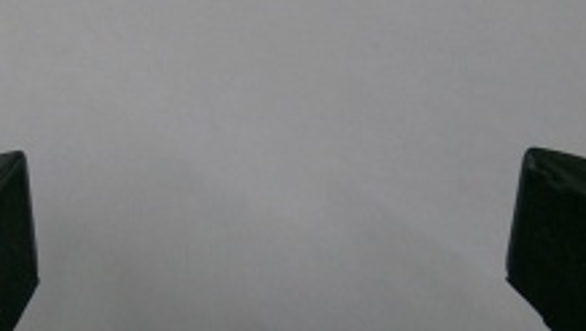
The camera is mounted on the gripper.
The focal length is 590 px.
| line length the spot at pixel 135,289 to the spot at pixel 506,55 (m) | 0.164 |
| extra camera distance the spot at pixel 383,74 compared to the spot at pixel 280,254 (m) | 0.050 |
| how much farther the spot at pixel 506,55 is than the spot at pixel 135,289 (m) | 0.095 |
| the spot at pixel 130,254 camera depth (m) | 0.135 |
